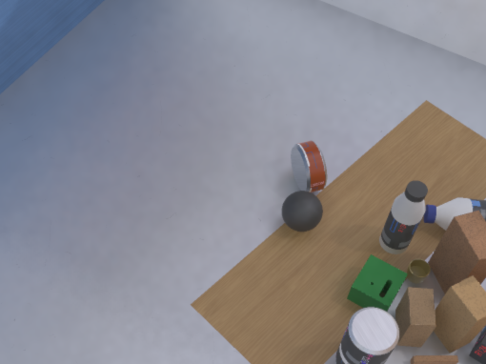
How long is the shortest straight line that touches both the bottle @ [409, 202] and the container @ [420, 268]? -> 3 cm
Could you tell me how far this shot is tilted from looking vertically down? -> 36 degrees
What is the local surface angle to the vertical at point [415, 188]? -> 90 degrees
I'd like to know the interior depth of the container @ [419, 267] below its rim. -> 2 cm
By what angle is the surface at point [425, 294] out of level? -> 0 degrees
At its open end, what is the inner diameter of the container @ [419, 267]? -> 3 cm
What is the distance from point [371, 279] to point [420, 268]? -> 11 cm
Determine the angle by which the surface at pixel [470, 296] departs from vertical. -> 90 degrees
